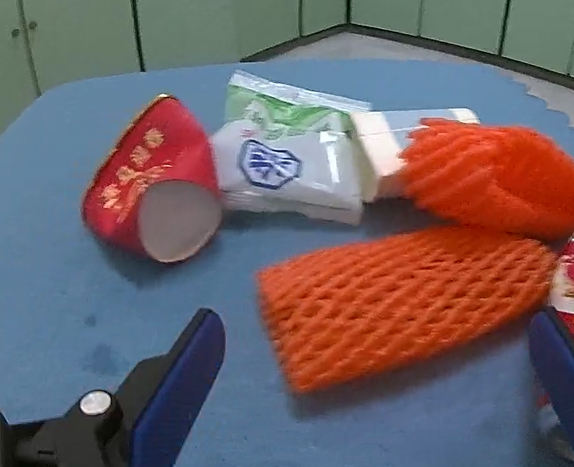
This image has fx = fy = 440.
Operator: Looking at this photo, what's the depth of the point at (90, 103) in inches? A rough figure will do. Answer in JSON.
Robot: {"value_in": 16}
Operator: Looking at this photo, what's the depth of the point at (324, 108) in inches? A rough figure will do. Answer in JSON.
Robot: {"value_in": 11}
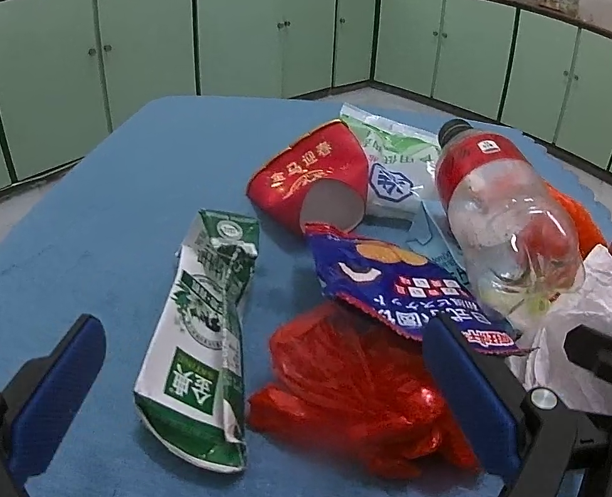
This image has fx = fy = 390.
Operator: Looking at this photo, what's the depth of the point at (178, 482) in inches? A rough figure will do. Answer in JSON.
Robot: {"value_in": 5}
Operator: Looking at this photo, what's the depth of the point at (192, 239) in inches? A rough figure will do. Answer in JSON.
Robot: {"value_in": 8}
